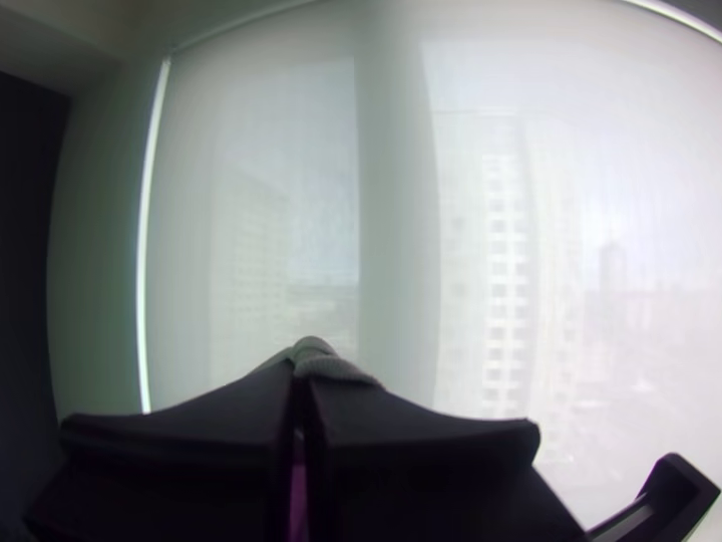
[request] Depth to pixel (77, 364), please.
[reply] It's about 71.9 centimetres away.
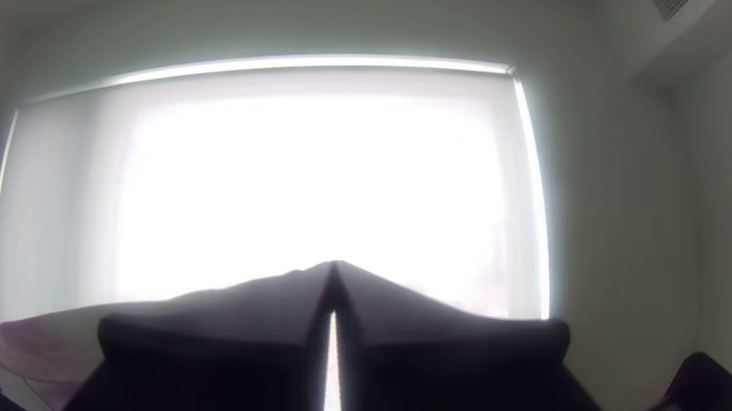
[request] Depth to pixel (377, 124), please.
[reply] It's about 83.3 centimetres away.
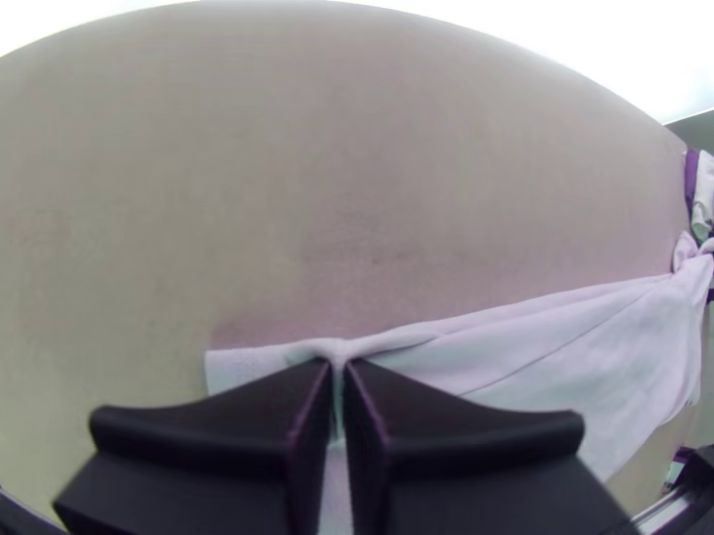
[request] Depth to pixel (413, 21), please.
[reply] It's about 16.7 centimetres away.
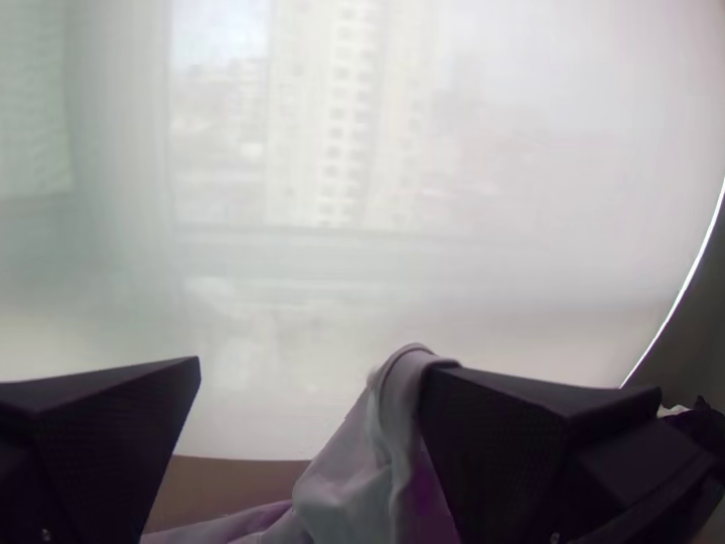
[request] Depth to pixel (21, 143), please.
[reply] It's about 24.8 centimetres away.
